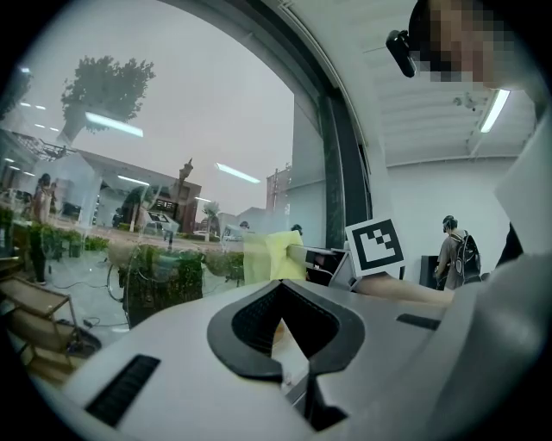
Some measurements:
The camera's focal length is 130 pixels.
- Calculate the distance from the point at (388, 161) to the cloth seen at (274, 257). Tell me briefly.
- Roughly 3.016 meters.
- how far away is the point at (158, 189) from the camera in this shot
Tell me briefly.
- The point at (158, 189) sits about 0.292 meters away.
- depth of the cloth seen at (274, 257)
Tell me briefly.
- Depth: 0.235 meters.
